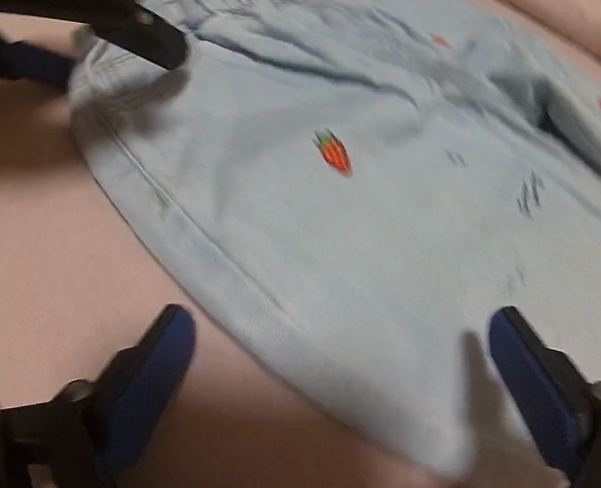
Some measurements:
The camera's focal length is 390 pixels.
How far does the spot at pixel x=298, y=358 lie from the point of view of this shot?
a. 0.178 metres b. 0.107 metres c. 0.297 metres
b
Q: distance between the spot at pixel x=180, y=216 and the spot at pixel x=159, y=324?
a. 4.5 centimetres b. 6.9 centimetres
a
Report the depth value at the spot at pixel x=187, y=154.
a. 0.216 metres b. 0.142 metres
b
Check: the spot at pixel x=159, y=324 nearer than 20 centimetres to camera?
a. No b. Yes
b
